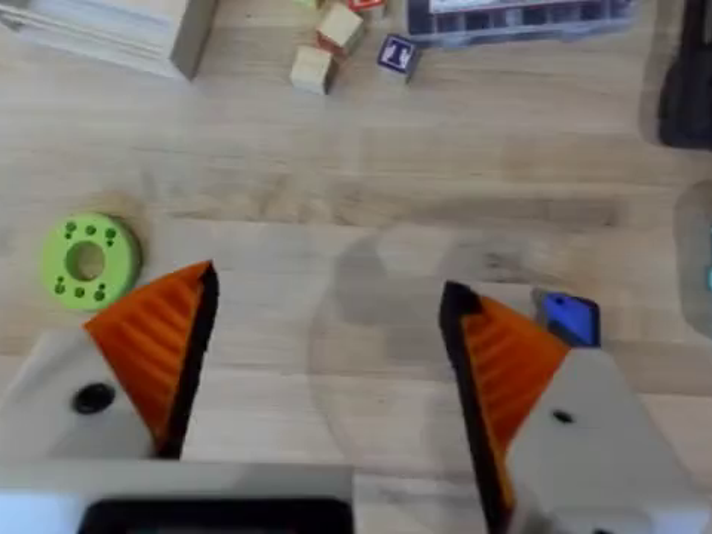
Q1. For this image, determine the depth of the spot at pixel 586,83. (in millimetres) Roughly is fine.
A1. 493

Q2. please estimate depth for the blue screwdriver at 571,315
(in millimetres) Roughly is fine.
A2. 458

Q3. Tell me the distance between the camera and the spot at pixel 445,218. (in millimetres) Roughly is fine.
A3. 494

Q4. How much distance separates the camera from the spot at pixel 620,279, in millimetres? Roughly is fine.
A4. 491

Q5. How far are the blue screwdriver at 571,315 and the spot at pixel 172,258 from each other, in millimetres? Roughly is fine.
A5. 353

Q6. How far is the spot at pixel 172,258 from me, looking through this camera, in millimetres? Roughly is fine.
A6. 498

Q7. How far off is the spot at pixel 39,123 from whoever took this picture, in millimetres? Roughly is fine.
A7. 502

